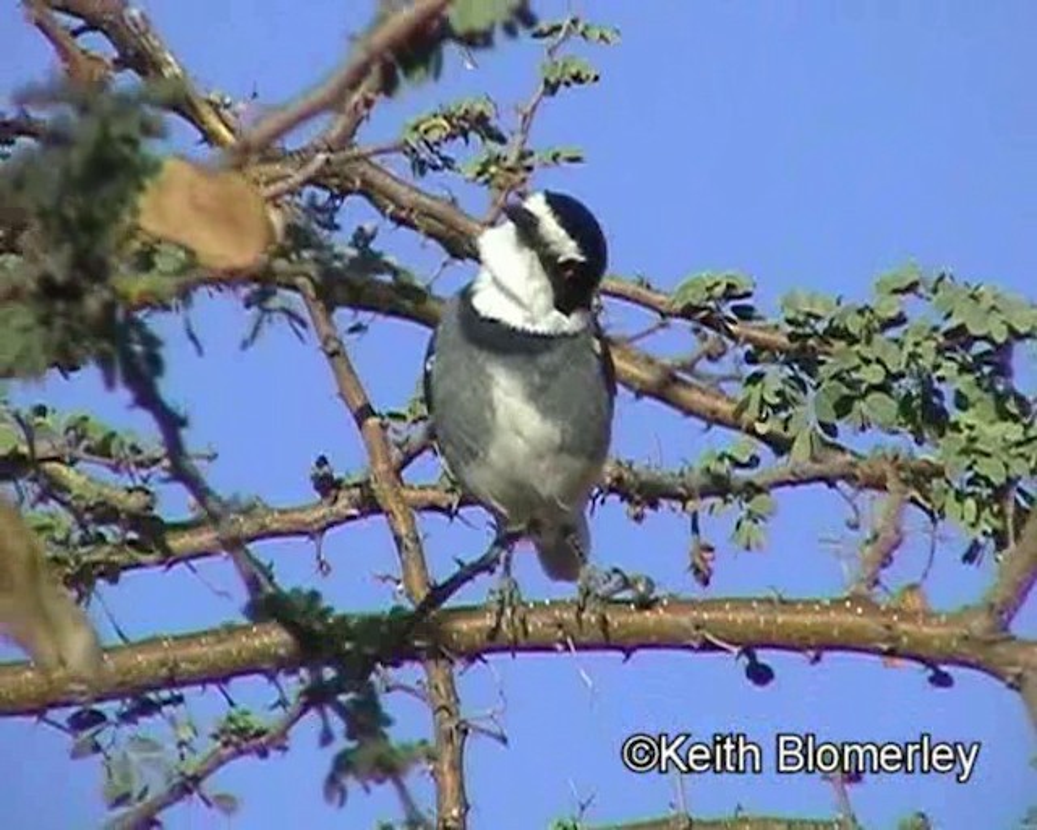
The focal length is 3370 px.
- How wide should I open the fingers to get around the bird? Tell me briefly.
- It measures about 4.7 centimetres.
